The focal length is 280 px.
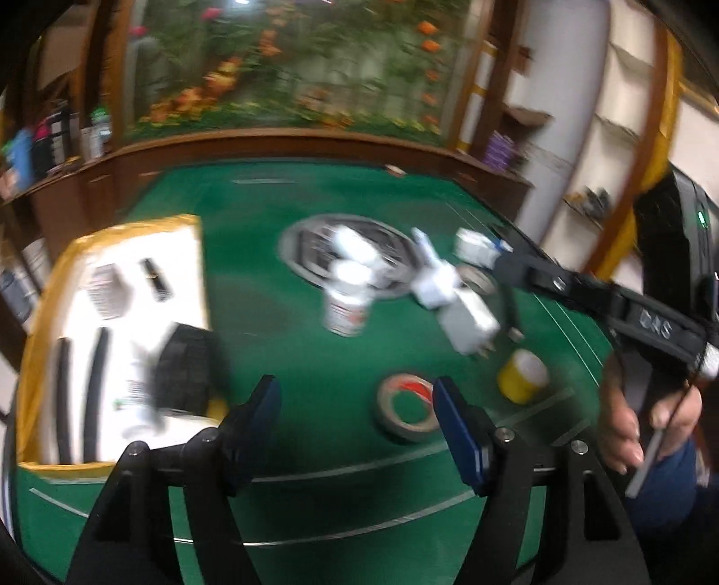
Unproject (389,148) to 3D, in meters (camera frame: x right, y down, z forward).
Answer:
(0.162, -0.778, 1.226)

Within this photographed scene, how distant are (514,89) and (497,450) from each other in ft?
6.722

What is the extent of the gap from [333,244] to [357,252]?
0.036 m

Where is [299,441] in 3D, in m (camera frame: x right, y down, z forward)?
(-0.040, 0.095, 0.172)

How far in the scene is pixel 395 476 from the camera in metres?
0.163

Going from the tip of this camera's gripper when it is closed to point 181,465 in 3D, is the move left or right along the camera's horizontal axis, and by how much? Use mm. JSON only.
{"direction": "left", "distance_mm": 49}

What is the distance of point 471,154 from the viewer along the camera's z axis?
4.686 ft

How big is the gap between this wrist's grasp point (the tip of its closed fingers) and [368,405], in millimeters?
84

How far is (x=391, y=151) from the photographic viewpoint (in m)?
1.241

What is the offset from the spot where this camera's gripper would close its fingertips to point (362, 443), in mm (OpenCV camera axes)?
(4, 64, 48)

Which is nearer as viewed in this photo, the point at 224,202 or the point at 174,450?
the point at 174,450

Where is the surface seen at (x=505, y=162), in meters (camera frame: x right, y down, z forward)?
(0.846, -0.804, 1.260)

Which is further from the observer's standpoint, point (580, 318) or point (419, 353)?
point (580, 318)

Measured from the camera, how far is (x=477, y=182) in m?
1.361

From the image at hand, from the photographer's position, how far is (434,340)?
0.864 ft

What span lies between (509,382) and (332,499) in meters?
0.178

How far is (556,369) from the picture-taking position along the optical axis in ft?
0.855

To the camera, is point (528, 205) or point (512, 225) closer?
point (512, 225)

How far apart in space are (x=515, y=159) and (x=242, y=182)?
1.572m

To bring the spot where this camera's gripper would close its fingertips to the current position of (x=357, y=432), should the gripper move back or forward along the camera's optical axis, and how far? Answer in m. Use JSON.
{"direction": "forward", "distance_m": 0.054}

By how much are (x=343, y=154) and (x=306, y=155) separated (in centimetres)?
17.9

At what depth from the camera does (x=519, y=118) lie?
1.126 metres

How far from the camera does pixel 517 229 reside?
0.534 metres

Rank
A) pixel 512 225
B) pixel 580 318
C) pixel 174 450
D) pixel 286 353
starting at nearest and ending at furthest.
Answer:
pixel 174 450, pixel 286 353, pixel 580 318, pixel 512 225

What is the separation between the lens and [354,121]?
1151mm

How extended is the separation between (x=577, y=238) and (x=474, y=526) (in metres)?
1.522

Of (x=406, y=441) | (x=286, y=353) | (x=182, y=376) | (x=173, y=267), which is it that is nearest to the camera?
(x=182, y=376)
